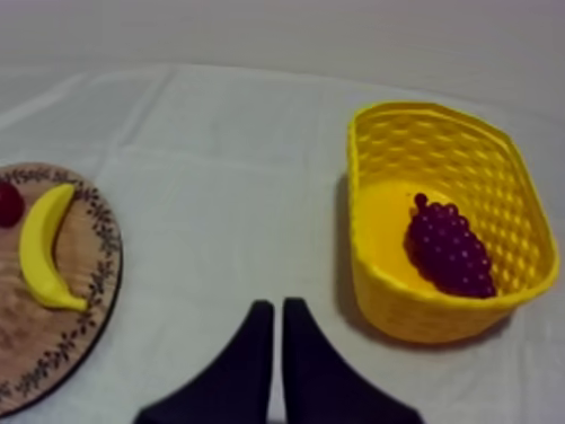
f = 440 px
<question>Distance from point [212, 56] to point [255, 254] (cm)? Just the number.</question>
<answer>33.8</answer>
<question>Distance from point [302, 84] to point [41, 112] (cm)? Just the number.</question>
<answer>37.0</answer>
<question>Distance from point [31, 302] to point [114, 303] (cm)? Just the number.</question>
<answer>8.5</answer>
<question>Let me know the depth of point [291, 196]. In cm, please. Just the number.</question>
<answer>45.7</answer>
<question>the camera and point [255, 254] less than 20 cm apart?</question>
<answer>Nope.</answer>
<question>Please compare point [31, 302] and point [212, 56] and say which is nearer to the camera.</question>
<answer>point [31, 302]</answer>
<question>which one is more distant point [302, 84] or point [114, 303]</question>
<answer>point [302, 84]</answer>
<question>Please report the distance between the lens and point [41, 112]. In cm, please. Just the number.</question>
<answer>53.0</answer>
